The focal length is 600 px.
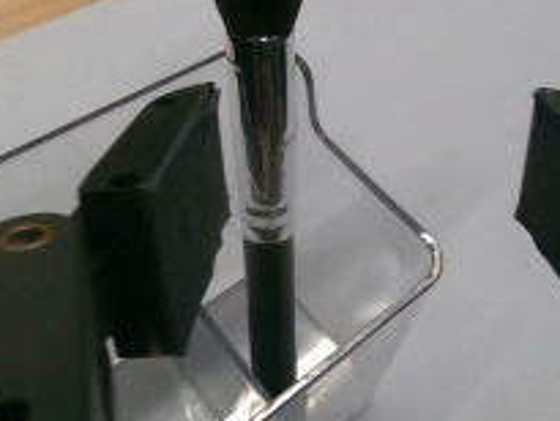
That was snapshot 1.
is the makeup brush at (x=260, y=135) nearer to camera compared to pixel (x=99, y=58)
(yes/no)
yes
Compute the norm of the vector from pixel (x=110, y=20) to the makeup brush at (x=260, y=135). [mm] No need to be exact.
Measured in 3D, the distance from pixel (x=110, y=20) to the makeup brush at (x=260, y=135) is 202 millimetres.
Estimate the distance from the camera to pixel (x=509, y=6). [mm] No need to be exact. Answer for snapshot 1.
The camera depth at pixel (x=509, y=6) is 298 millimetres.
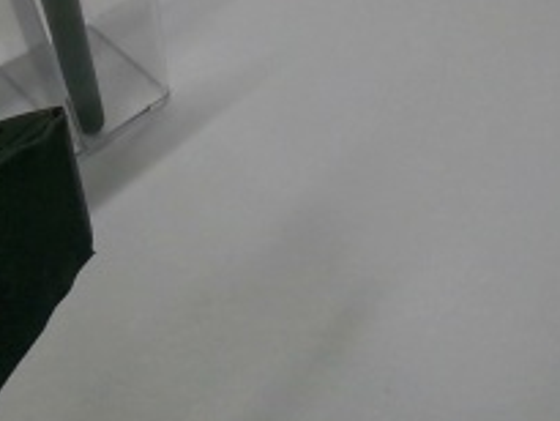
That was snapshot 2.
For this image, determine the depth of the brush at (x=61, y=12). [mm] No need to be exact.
Along the camera's viewing axis, the brush at (x=61, y=12) is 177 millimetres out.
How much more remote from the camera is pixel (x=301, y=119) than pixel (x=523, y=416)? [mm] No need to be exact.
The distance from the camera to pixel (x=301, y=119) minus the distance to pixel (x=523, y=416) comes out to 60 millimetres.
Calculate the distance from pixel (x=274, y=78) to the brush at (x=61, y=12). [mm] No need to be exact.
Pixel (x=274, y=78) and the brush at (x=61, y=12) sit about 100 millimetres from each other.
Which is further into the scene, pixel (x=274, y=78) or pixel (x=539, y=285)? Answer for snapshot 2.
For pixel (x=274, y=78) versus pixel (x=539, y=285), the deeper object is pixel (x=274, y=78).
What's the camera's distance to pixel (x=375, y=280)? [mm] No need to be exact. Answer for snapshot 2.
The distance between the lens and pixel (x=375, y=280) is 208 millimetres.
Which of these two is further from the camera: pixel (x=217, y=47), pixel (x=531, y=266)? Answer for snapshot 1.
Between pixel (x=217, y=47) and pixel (x=531, y=266), the one lying at greater depth is pixel (x=217, y=47).
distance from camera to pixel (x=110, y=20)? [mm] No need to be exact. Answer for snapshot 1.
Pixel (x=110, y=20) lies at roughly 281 millimetres from the camera.
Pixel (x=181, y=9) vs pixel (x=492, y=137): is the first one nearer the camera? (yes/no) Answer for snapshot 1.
no
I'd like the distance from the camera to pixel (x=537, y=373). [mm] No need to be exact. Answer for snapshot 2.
Relative to the camera, pixel (x=537, y=373) sits at a depth of 192 millimetres.
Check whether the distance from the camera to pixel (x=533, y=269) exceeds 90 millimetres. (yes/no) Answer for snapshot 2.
yes
